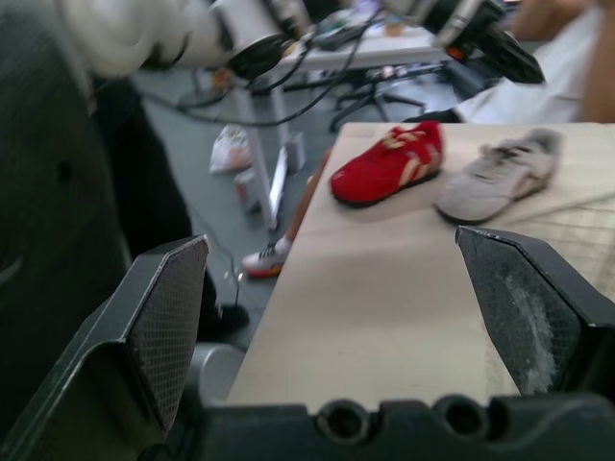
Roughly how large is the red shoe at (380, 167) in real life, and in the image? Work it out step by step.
Physical span ≈ 15.2 cm
Edge pixels: (331, 189), (442, 140)
Span in pixels = √((442 − 331)² + (189 − 140)²) = 121 px
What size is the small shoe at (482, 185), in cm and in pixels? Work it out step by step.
Physical span ≈ 15.7 cm
Edge pixels: (438, 211), (560, 140)
Span in pixels = √((560 − 438)² + (211 − 140)²) = 141 px
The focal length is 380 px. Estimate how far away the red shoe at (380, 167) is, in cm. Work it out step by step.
Depth = focal length × physical span / span in pixels = 380 × 15.2 / 121 = 47.7 cm
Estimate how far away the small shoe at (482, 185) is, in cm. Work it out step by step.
Depth = focal length × physical span / span in pixels = 380 × 15.7 / 141 = 42.3 cm
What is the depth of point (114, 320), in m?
0.063
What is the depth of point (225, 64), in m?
0.358
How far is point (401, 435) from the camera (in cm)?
4.6
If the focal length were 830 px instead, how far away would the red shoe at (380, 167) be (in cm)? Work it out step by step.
Depth = focal length × physical span / span in pixels = 830 × 15.2 / 121 = 104.3 cm
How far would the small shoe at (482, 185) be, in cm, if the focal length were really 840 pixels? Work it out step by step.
Depth = focal length × physical span / span in pixels = 840 × 15.7 / 141 = 93.5 cm
